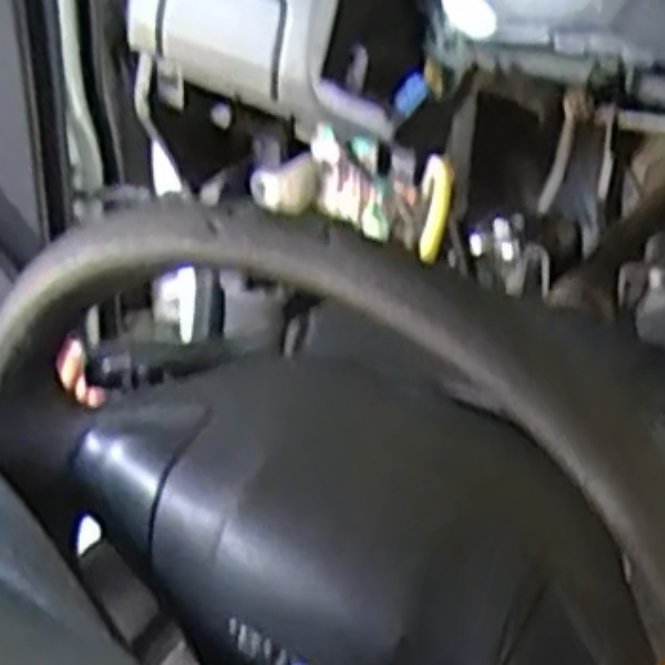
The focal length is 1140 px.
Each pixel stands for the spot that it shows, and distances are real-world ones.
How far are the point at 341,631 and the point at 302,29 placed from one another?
0.34 metres

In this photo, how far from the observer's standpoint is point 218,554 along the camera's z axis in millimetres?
504

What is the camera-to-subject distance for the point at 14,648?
0.50 m

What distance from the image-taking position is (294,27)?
2.119ft

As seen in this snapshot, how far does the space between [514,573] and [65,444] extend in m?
0.22

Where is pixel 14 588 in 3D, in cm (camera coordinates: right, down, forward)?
(-14.1, 11.4, 52.1)

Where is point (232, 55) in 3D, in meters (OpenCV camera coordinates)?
(-0.061, -0.171, 0.717)

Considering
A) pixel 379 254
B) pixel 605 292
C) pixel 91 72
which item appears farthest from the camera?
pixel 91 72

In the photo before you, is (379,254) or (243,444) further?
(243,444)

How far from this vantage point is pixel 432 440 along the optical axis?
0.52 meters

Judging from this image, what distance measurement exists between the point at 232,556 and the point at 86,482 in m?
0.09

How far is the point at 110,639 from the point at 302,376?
0.15 meters

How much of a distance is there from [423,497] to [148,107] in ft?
1.35

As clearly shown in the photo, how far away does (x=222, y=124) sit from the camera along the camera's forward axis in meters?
0.81

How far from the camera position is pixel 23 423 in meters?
0.54

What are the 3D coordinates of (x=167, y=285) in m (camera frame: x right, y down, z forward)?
(-0.152, -0.044, 1.078)

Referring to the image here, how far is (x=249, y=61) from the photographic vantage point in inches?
28.22

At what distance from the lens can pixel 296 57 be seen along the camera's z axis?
0.65 m

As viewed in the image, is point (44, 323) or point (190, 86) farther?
point (190, 86)

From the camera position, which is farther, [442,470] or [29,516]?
[29,516]

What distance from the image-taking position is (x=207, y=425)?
21.11 inches

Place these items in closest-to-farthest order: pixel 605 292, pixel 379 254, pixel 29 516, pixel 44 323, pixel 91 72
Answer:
pixel 379 254, pixel 44 323, pixel 29 516, pixel 605 292, pixel 91 72

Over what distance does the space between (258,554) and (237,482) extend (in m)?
0.04
